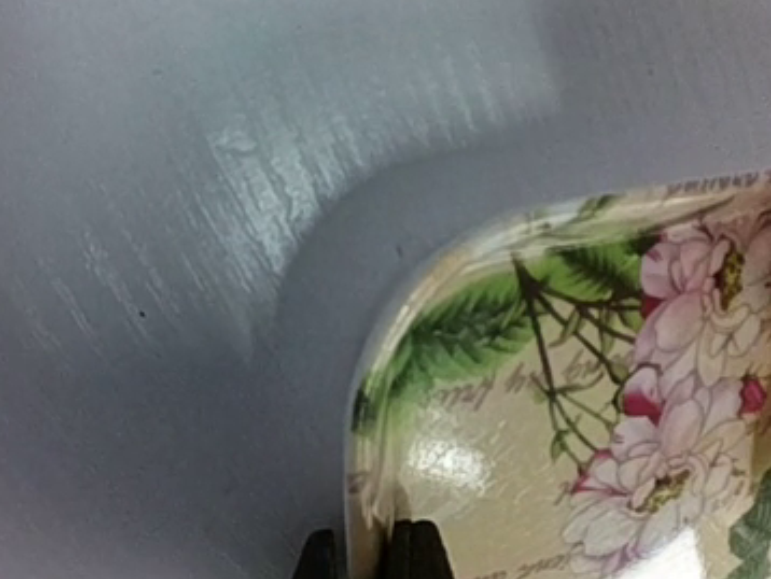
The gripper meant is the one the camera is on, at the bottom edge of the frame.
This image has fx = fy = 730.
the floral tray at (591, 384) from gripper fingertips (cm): 4.0
